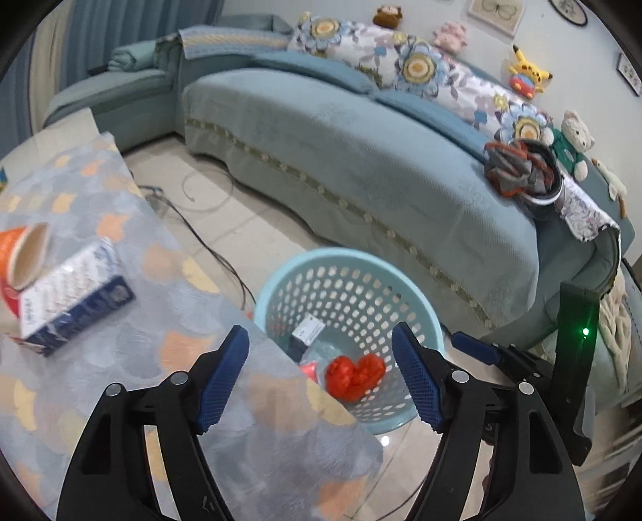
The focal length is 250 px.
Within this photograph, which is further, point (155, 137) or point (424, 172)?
point (155, 137)

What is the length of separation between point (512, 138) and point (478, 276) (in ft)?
2.24

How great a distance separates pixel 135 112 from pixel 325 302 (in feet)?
4.16

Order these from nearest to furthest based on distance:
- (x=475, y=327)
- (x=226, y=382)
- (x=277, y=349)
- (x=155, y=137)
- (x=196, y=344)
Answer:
1. (x=226, y=382)
2. (x=196, y=344)
3. (x=277, y=349)
4. (x=475, y=327)
5. (x=155, y=137)

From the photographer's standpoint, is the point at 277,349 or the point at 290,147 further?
the point at 290,147

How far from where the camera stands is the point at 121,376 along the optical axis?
0.13 m

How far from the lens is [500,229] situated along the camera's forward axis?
0.50 m

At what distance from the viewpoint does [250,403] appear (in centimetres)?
15.5

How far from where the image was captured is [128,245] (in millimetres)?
205

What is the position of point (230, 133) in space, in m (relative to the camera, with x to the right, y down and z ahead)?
(-0.348, -0.507, 0.803)

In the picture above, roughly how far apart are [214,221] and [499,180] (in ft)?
3.03

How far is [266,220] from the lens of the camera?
865 millimetres

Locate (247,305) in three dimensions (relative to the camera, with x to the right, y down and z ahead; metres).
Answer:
(-0.199, 0.109, 0.644)

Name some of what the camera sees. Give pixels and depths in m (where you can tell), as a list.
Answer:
- orange paper cup (23,254)
- blue-and-white box (74,302)
- worktop (120,341): 0.147 m

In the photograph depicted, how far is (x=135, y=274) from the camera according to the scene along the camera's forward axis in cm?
18.9

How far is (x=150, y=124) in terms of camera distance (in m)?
0.90

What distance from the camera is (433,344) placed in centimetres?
33.1

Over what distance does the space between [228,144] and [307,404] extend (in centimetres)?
96.5
